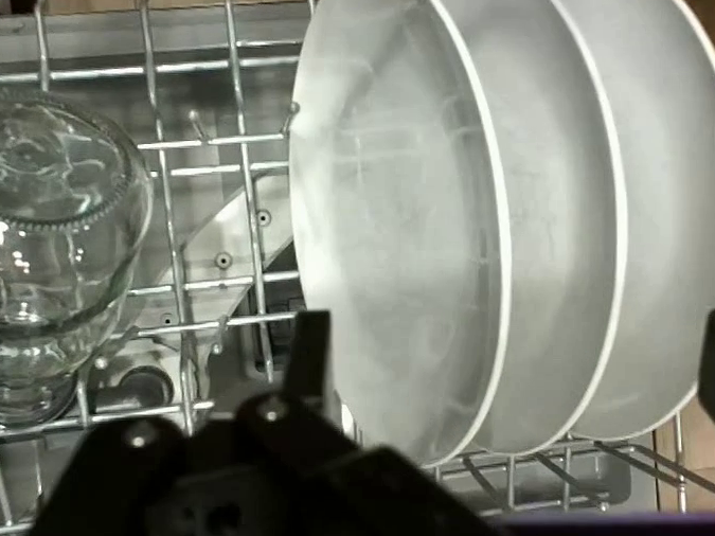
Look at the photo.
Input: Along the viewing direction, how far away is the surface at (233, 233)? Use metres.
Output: 0.421 metres
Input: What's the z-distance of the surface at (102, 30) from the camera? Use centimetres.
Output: 74.3 centimetres
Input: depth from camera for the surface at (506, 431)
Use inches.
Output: 11.7 inches
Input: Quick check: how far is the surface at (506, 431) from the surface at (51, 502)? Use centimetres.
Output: 22.3 centimetres
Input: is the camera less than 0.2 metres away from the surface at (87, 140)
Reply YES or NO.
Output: NO
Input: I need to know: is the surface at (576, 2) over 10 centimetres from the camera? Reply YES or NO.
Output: YES
